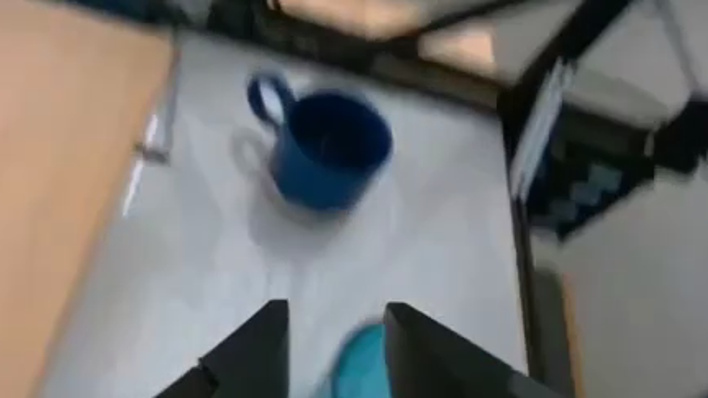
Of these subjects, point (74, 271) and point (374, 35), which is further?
point (374, 35)

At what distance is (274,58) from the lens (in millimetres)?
651

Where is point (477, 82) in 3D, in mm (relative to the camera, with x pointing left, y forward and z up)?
(-154, 705, 147)

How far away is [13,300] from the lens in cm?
27.2

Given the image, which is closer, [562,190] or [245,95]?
[245,95]

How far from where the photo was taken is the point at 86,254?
0.988 ft

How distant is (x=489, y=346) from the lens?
52.7cm

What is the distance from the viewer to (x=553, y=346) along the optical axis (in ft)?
1.786

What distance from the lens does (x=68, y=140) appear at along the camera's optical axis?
0.338 m

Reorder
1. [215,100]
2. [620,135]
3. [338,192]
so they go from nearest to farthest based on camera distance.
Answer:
[338,192] < [215,100] < [620,135]

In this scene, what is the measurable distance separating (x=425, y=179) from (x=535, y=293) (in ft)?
0.551

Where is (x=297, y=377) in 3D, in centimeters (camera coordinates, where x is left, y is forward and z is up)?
(4.9, 44.3, -15.3)

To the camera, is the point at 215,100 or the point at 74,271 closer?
the point at 74,271

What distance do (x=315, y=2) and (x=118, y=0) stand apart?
11.66 inches

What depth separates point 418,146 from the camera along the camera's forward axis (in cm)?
63.9

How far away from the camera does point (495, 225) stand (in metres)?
0.612

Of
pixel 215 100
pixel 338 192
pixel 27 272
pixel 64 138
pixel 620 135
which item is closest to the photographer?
pixel 27 272

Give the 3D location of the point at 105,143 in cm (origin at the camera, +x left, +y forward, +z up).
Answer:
(16.9, 34.7, 3.8)

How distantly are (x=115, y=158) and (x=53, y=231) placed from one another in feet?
0.219

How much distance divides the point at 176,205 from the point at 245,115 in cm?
14.2

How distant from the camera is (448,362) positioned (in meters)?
0.077

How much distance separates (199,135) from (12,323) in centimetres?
32.0

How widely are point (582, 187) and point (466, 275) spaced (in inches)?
12.11
